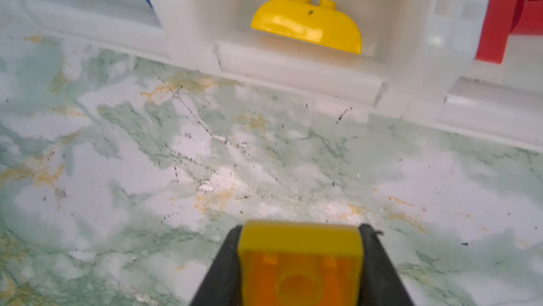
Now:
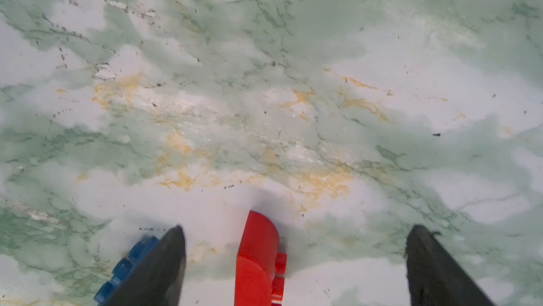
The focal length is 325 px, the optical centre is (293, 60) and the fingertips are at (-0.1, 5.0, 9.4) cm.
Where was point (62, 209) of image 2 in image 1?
[162, 293]
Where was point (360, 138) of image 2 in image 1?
[402, 244]
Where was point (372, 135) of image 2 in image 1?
[412, 242]
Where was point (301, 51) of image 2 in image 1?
[354, 175]
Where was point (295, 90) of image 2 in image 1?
[350, 204]
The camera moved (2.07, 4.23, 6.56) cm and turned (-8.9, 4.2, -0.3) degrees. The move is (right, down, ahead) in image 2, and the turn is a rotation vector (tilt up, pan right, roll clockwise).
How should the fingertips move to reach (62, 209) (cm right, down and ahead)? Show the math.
Same point in image 1: (162, 293)
Lens distortion: small
With the camera's turn undone = (162, 293) rotated by (8.9, -4.2, 0.3) degrees = (146, 229)
Shift in x = 146 - 62 = 84 px
Pixels from centre = 146 - 293 = -147 px
Depth = (focal length * move right - pixels from centre * move ahead) / shift = (325 * 2.07 - (-147) * 6.56) / 84 = (672.75 - (-964.32)) / 84 = 1637.07 / 84 = 19.5 cm
Right of the camera ≈ -14.0 cm
Down from the camera ≈ 8.4 cm
From the fingertips = (right, down, depth) - fingertips = (-14.0, 8.4, 19.5) - (-0.1, 5.0, 9.4) = (-13.9, 3.4, 10.1) cm
Would the fingertips close on that exact spot? no
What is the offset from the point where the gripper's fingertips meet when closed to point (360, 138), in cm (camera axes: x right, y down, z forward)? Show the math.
Same point in image 1: (402, 244)
Lens distortion: small, but non-square pixels can throw off triangulation
Estimated depth ≈ 17.3 cm
Right of the camera ≈ 3.6 cm
Down from the camera ≈ 3.9 cm
From the fingertips = (right, down, depth) - fingertips = (3.6, 3.9, 17.3) - (-0.1, 5.0, 9.4) = (3.7, -1.1, 7.9) cm
Would the fingertips close on that exact spot? no
